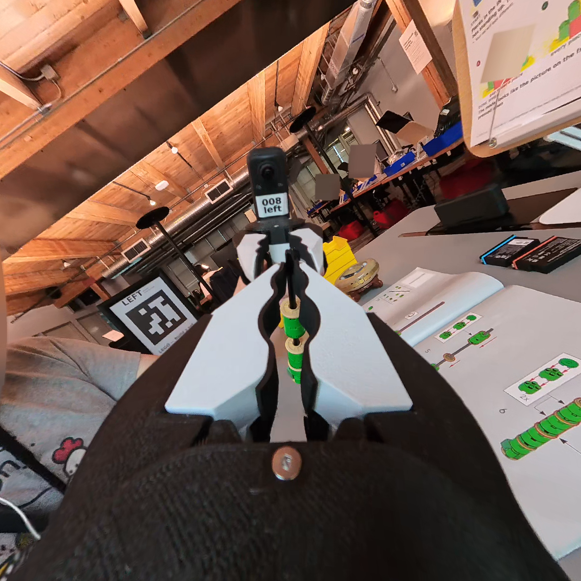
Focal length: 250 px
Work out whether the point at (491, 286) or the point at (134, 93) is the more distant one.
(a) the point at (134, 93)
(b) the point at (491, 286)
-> a
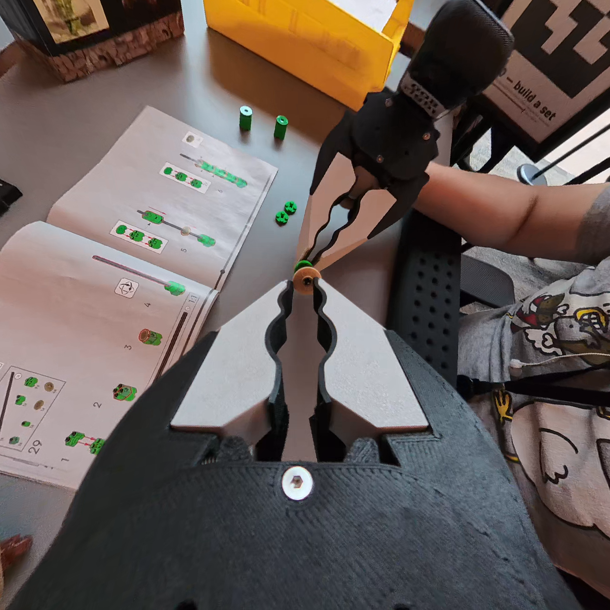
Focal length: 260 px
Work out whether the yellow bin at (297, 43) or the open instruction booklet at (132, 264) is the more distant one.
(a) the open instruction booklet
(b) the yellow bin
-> b
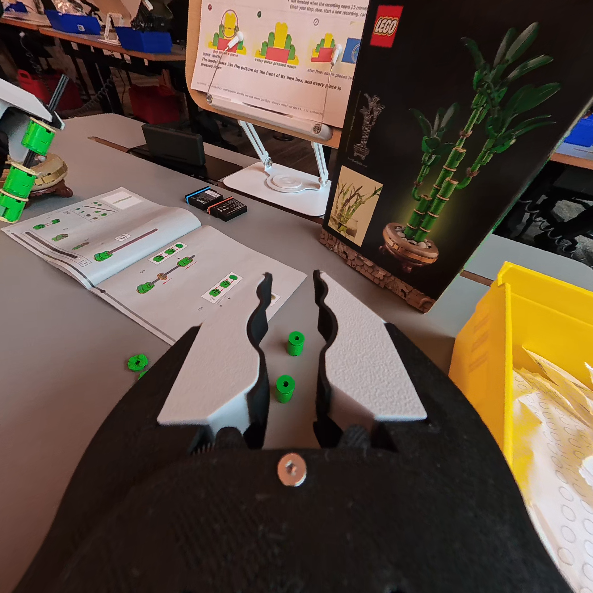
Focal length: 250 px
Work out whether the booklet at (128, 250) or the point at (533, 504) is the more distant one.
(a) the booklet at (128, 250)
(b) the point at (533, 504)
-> a
